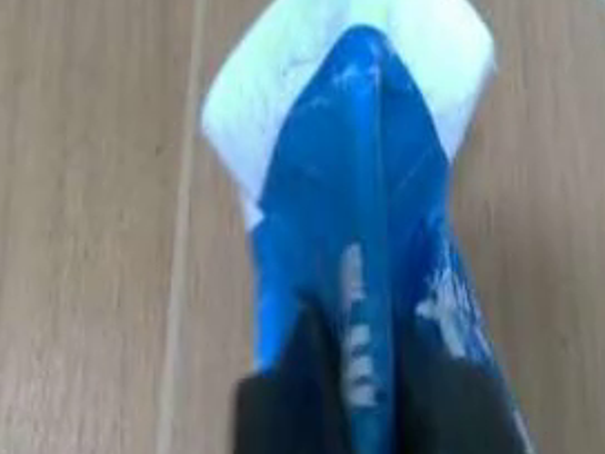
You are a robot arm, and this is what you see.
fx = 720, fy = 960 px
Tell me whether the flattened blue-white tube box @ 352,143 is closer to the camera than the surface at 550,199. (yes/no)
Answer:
Yes.
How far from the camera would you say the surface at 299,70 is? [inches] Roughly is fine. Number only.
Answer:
5
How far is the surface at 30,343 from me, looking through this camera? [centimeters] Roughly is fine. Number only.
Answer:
14
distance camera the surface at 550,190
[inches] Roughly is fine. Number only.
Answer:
6
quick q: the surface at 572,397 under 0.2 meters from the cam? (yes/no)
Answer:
Yes.
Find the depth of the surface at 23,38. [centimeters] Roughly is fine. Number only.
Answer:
17
